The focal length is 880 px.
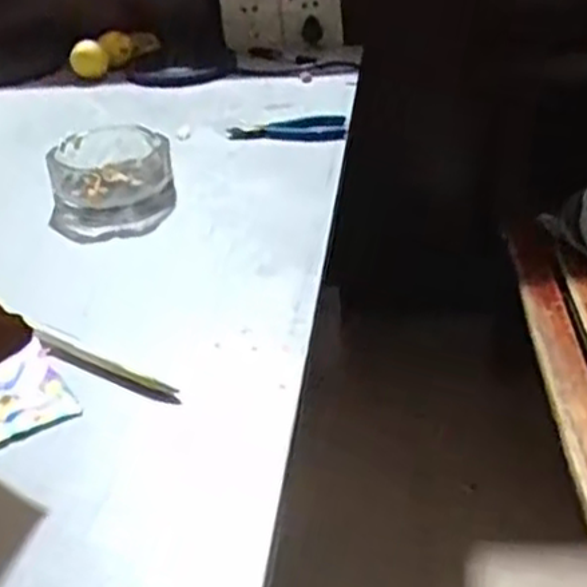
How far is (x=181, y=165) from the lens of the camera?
0.904m

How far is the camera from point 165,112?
1.009 m

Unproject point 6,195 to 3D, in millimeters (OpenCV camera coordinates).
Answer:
(-296, -100, 896)

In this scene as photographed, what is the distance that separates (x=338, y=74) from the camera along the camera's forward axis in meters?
1.134

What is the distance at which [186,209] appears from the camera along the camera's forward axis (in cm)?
81.4

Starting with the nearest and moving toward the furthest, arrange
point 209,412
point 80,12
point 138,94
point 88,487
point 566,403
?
point 88,487, point 209,412, point 566,403, point 138,94, point 80,12

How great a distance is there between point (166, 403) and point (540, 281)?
0.719 m

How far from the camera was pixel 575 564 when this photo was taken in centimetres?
112.2

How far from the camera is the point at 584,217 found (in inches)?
44.27

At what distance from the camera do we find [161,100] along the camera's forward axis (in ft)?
3.472

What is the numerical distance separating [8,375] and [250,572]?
9.90 inches

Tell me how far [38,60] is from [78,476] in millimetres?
1067

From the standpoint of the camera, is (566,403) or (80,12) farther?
(80,12)

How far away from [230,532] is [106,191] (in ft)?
1.422

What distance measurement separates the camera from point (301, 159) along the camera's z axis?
35.62 inches

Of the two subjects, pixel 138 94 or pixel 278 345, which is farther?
pixel 138 94

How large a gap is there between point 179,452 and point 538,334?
604 mm

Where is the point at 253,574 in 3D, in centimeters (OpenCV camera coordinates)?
(-1.9, 13.5, 43.1)

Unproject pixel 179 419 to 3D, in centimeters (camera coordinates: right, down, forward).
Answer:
(-7.1, 7.8, 55.3)

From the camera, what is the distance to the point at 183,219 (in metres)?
0.803

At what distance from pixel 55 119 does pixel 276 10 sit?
1.361 feet

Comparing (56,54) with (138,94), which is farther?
(56,54)

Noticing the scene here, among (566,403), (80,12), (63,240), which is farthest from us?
(80,12)
